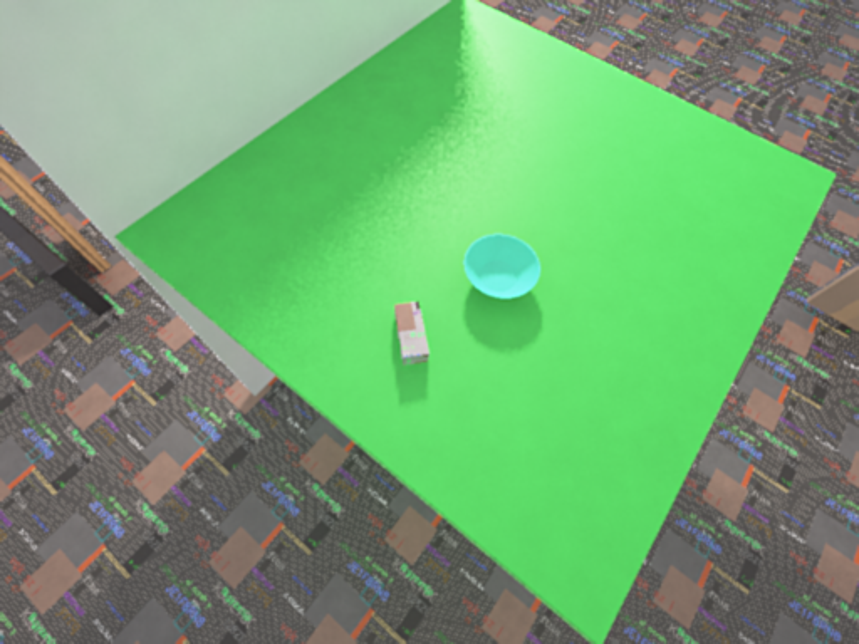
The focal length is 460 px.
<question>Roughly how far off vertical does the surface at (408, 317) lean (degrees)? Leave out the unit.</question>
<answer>90</answer>
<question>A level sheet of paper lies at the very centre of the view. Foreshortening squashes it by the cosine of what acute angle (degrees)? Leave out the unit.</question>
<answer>27</answer>
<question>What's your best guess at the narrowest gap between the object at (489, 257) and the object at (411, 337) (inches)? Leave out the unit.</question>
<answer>3.7</answer>
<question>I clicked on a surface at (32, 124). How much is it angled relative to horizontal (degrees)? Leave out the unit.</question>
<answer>90</answer>
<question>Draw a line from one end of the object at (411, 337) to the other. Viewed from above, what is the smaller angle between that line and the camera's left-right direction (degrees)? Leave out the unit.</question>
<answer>80</answer>
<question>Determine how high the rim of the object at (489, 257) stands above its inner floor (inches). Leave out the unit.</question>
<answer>1.4</answer>
